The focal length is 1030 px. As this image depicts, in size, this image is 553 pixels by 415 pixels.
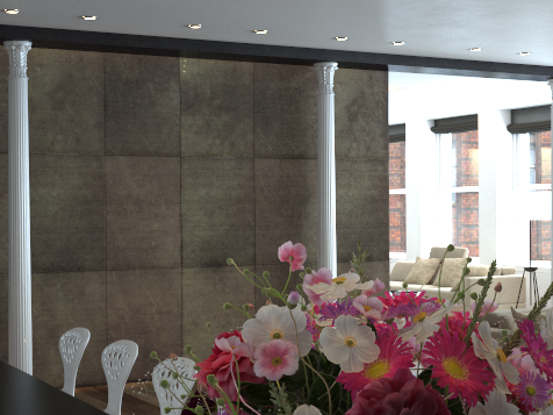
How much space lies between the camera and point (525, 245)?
15.5 m

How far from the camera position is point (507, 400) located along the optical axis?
1048 millimetres

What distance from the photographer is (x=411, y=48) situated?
957 centimetres

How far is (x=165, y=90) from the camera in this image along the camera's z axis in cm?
922

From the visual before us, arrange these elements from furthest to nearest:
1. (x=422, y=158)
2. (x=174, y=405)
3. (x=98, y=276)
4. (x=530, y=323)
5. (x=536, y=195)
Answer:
(x=422, y=158) > (x=536, y=195) > (x=98, y=276) > (x=174, y=405) > (x=530, y=323)

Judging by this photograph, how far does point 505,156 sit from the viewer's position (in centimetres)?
1562

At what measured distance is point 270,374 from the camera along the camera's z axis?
3.05ft

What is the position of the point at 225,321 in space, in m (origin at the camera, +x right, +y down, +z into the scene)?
(-0.47, 1.05, 9.51)

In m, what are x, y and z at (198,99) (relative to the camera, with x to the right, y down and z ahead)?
(-0.72, -0.98, 9.38)

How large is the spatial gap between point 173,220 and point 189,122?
35.4 inches

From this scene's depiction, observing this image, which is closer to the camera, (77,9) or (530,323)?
(530,323)

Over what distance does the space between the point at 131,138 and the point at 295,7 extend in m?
2.23

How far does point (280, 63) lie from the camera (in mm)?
9711

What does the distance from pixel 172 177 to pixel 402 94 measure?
16.6ft

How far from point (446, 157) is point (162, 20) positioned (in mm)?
9867

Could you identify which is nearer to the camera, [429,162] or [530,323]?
[530,323]

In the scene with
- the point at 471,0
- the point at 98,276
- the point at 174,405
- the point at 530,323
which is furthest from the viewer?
the point at 98,276

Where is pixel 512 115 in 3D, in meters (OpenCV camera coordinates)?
(3.55, -1.38, 15.64)

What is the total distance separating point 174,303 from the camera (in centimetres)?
926

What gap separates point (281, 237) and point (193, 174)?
1.09m

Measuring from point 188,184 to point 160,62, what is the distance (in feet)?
3.68

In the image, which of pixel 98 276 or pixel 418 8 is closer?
pixel 418 8

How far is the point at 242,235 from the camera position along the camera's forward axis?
959 centimetres
